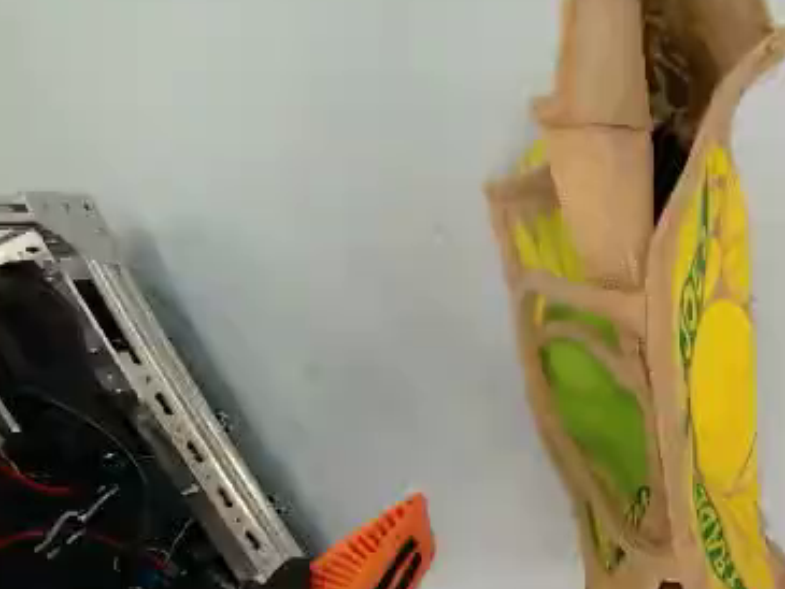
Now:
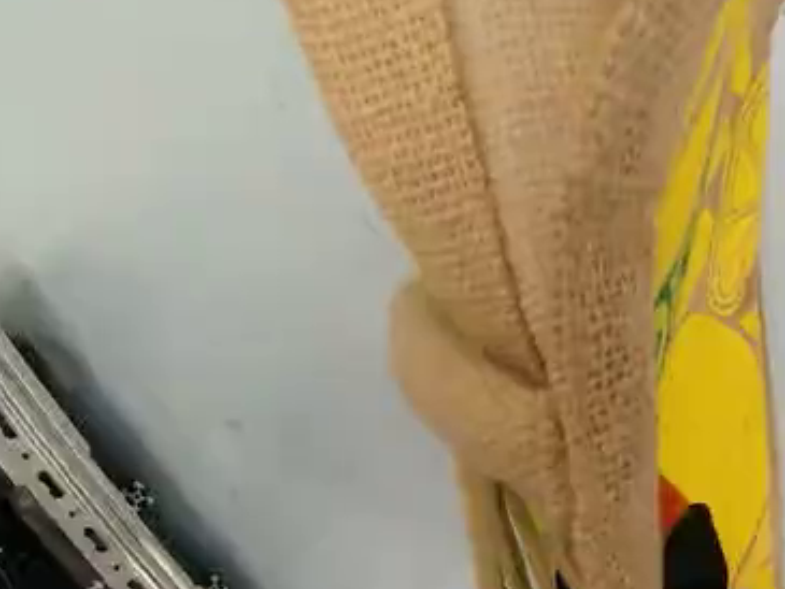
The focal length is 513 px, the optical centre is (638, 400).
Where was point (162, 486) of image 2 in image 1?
[237, 417]
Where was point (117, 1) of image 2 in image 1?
[261, 28]
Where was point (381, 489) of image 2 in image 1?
[423, 431]
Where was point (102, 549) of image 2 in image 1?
[199, 460]
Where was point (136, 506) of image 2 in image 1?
[225, 429]
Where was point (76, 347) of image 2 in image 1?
[181, 295]
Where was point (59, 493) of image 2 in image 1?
[169, 411]
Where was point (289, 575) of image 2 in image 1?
[335, 499]
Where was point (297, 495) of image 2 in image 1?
[353, 432]
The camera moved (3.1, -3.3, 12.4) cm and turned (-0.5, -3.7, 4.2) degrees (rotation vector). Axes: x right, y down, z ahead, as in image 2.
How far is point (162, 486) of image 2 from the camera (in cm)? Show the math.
In image 1: (237, 417)
Lens distortion: too large to triangulate
Depth ≈ 44.7 cm
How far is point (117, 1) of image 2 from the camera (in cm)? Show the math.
In image 1: (261, 28)
Lens distortion: too large to triangulate
Depth ≈ 32.5 cm
